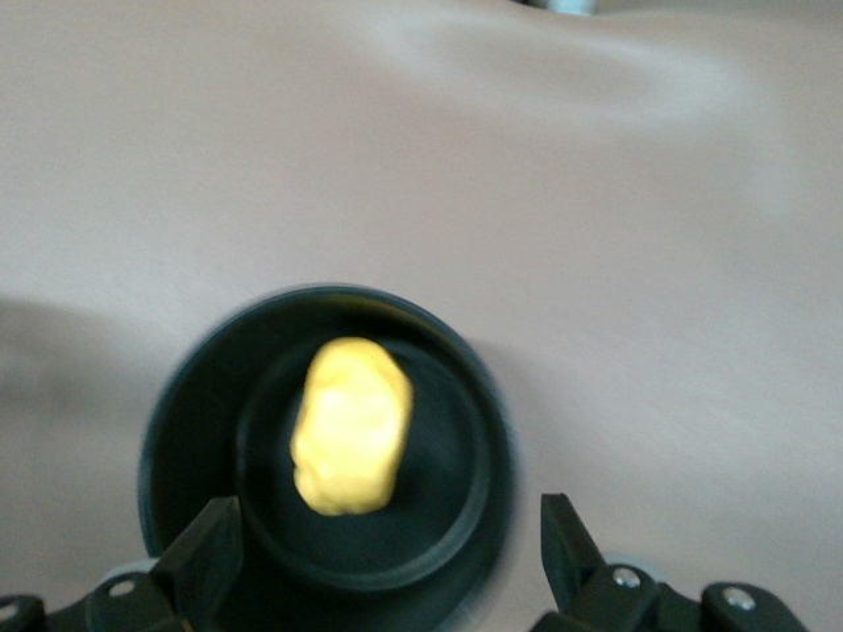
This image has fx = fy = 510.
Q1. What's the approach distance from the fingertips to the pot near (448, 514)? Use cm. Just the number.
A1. 11.5

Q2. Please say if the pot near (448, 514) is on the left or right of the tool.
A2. right

